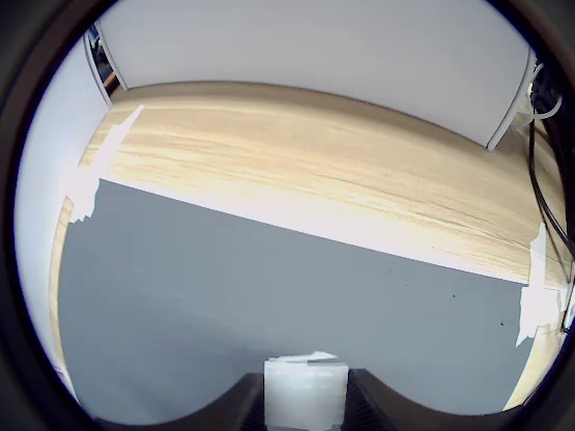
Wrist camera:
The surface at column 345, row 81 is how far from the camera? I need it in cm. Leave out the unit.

16.3

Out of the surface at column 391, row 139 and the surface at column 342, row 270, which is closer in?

surface at column 342, row 270

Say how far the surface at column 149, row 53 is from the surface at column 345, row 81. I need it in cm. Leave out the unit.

16.2

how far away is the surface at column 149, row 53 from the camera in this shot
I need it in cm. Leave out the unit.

16.6

